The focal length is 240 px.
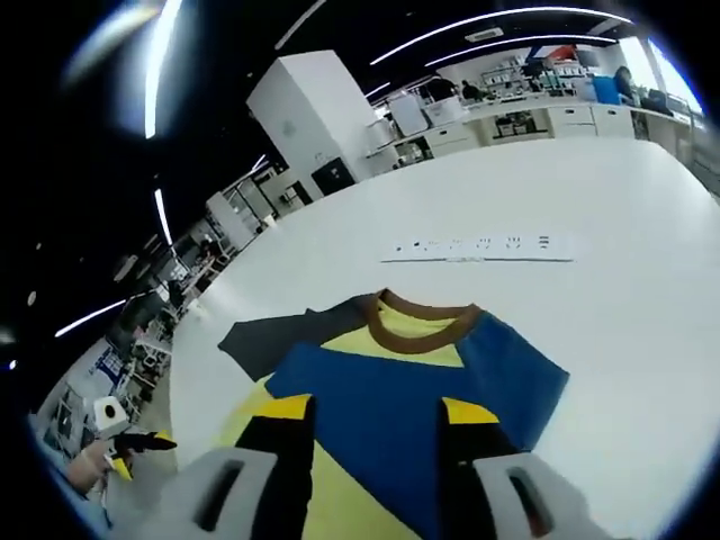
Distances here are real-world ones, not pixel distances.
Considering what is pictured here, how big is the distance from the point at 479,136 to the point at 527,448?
2.58m

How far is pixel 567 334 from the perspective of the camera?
15.3 centimetres

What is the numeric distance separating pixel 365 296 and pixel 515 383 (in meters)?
0.22

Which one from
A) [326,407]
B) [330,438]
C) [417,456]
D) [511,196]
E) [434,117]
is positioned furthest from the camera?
[434,117]

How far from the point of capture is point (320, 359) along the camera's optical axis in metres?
0.28

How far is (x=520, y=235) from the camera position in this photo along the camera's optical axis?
10.67 inches

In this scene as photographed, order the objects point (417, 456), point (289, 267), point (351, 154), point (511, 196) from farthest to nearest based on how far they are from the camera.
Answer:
1. point (351, 154)
2. point (289, 267)
3. point (511, 196)
4. point (417, 456)

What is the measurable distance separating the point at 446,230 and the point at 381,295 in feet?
0.54

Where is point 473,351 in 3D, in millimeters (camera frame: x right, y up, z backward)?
(89, -55, -192)

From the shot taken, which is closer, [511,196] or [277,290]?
[511,196]

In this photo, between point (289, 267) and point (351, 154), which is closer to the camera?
point (289, 267)

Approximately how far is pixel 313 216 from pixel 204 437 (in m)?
0.92

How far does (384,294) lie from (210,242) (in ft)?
18.11

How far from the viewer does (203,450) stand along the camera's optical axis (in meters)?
0.25

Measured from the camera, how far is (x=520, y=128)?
2.81 meters

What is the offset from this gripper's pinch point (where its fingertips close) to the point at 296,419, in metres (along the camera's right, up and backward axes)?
(-0.041, 0.005, 0.049)

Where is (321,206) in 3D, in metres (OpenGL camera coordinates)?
(-0.248, 0.404, -1.081)

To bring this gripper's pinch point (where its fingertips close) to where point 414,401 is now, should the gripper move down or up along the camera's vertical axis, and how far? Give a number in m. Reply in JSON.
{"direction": "down", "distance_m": 0.040}

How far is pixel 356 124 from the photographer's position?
2.31 m

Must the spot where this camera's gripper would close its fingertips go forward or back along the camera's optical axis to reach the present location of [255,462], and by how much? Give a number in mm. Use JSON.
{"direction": "back", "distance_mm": 77}

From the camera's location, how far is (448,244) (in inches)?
13.34

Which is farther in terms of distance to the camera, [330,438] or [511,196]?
[511,196]

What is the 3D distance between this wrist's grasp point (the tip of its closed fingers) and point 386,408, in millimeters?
81

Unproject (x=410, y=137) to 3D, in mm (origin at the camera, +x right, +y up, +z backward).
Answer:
(347, 1407, -1852)

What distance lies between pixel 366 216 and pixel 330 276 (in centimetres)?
24.4

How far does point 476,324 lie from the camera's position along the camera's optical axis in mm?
209

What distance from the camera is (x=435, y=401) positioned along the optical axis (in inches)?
6.93
